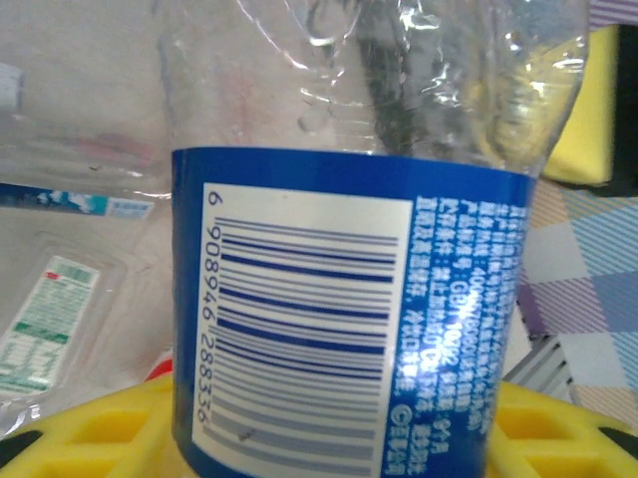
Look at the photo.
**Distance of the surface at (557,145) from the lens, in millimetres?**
139 mm

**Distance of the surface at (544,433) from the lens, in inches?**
2.7 in

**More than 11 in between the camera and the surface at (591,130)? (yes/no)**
No

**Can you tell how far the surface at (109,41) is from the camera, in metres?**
0.325 m

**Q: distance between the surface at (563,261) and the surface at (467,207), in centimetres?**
65.5 cm

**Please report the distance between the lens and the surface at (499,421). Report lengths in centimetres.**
6.8 cm

